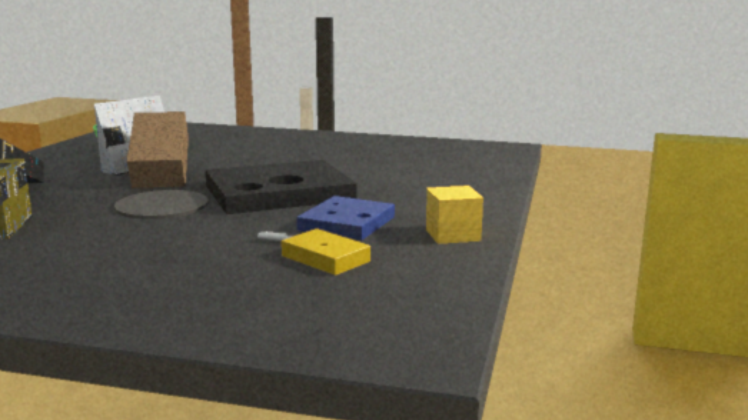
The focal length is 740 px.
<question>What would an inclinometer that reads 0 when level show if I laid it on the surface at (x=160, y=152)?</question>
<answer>27 degrees</answer>
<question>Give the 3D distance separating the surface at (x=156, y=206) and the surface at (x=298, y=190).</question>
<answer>15cm</answer>
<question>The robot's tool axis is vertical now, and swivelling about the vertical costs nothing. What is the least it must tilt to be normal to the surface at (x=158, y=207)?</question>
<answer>0 degrees</answer>
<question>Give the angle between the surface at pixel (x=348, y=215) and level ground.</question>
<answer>0 degrees</answer>
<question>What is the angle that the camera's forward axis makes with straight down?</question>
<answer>73 degrees</answer>
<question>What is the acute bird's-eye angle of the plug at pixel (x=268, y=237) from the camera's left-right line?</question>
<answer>18 degrees</answer>
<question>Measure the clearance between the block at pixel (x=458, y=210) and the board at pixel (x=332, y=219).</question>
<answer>5cm</answer>
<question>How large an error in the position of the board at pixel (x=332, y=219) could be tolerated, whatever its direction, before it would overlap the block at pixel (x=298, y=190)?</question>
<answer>2cm</answer>
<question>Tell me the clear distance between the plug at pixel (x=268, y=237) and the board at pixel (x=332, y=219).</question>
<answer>3cm</answer>
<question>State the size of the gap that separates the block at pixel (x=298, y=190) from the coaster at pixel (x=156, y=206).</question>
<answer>1cm</answer>
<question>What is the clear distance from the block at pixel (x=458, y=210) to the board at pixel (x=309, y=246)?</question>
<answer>8cm</answer>
